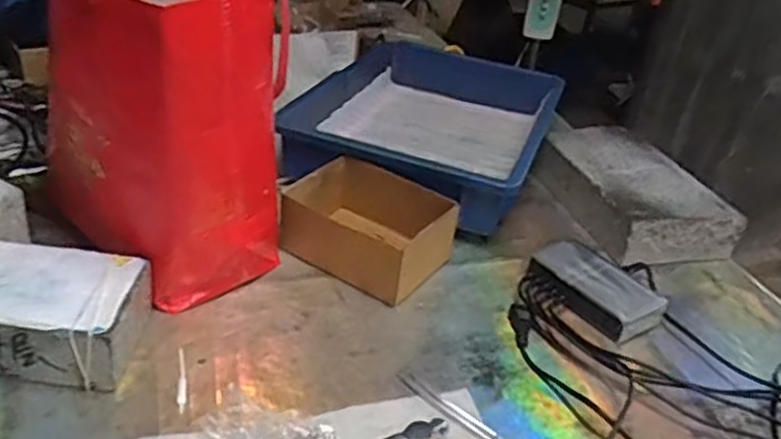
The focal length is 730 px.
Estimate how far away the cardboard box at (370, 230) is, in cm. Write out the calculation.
Edges: (287, 186), (444, 264)
Actual size ≈ 18.4 cm
Apparent size = √((444 - 287)² + (264 - 186)²) = 175 px
Distance = focal length × actual size / apparent size = 730 × 18.4 / 175 = 76.8 cm
